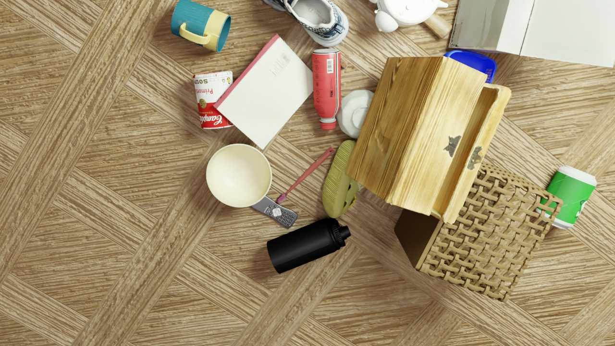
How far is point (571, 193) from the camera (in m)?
1.01
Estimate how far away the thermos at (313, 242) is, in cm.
108.3
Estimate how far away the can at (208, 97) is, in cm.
98.5
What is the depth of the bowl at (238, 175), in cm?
103.8
